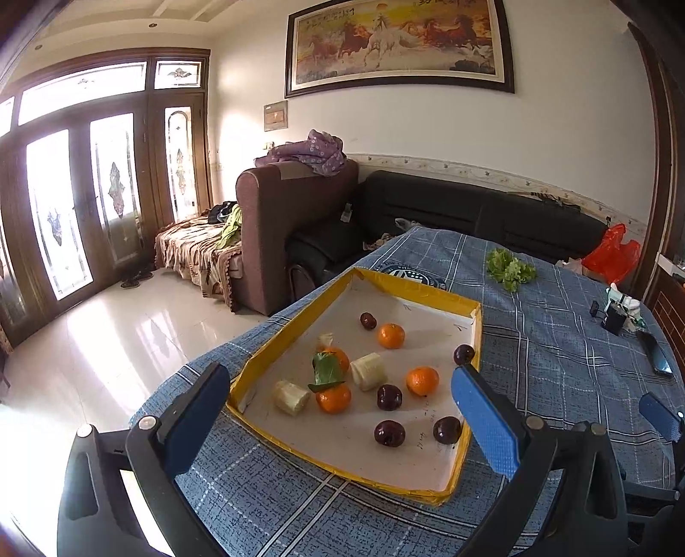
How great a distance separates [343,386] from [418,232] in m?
0.610

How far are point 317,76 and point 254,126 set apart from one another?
917mm

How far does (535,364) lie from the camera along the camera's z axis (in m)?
0.301

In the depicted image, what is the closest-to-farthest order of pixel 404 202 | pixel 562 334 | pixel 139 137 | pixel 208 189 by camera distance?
pixel 562 334 < pixel 404 202 < pixel 139 137 < pixel 208 189

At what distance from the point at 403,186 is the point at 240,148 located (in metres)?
1.999

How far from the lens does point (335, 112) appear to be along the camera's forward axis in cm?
182.5

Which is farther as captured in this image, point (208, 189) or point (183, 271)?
point (208, 189)

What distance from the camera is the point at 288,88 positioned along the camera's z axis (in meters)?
1.882

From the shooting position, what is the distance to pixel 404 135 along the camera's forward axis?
1650mm

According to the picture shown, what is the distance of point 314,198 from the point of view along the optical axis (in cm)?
153.3

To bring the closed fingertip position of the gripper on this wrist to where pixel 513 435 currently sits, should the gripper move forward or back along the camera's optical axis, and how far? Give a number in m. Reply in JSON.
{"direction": "back", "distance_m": 0.074}

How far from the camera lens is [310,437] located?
0.745ft

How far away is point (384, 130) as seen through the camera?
1710 mm

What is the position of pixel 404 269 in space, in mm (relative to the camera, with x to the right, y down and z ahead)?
(135, -40, 549)

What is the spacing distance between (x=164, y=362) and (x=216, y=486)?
59.16 inches

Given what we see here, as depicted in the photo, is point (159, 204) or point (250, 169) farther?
point (159, 204)

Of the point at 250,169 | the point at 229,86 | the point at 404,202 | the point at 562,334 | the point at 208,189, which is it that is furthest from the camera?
the point at 208,189

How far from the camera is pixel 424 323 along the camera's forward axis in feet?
1.286

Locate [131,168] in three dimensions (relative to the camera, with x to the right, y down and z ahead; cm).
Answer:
(-223.7, -127.8, 191.3)

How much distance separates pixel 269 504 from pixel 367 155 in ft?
6.920

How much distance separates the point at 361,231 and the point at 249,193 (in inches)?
29.90

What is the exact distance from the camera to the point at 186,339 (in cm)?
147.2

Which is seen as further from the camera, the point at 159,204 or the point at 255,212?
the point at 159,204

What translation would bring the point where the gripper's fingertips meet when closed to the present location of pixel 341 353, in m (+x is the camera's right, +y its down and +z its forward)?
(0.001, 0.041, 0.166)

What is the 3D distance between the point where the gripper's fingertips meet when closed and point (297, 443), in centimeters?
15.1

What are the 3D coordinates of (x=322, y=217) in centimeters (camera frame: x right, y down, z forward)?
(-11.9, -45.3, 165.8)

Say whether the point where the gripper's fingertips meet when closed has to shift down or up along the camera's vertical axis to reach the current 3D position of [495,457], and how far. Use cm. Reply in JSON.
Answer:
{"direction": "down", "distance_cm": 2.0}
